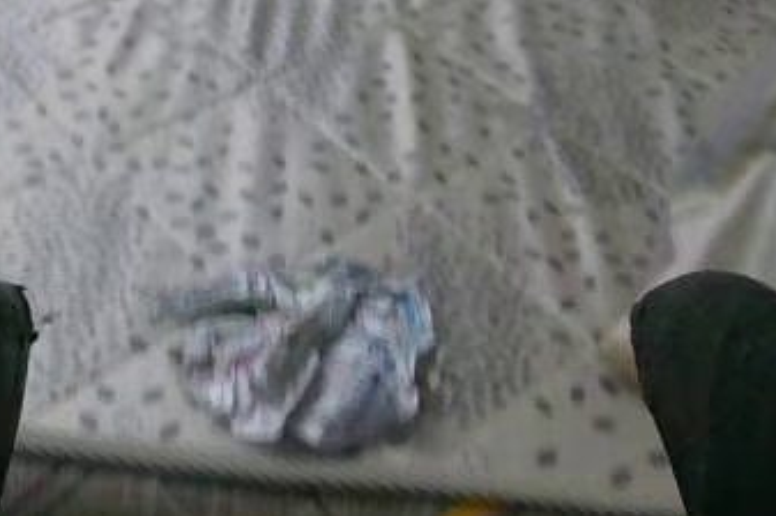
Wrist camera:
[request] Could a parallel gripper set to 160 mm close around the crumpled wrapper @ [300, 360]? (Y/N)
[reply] Y
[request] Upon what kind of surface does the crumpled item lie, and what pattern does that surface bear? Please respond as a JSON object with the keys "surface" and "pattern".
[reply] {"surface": "fabric", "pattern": "spots"}
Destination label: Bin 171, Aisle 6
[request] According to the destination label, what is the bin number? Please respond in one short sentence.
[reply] The bin number is 171.
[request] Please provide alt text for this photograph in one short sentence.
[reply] A crumpled item rests on spotted fabric between two dark gripper fingers.
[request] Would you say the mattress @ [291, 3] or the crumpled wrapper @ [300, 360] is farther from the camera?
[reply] the mattress
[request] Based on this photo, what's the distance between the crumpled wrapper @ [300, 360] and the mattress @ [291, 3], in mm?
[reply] 251 mm
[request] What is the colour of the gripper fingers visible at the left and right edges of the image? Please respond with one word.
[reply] Black
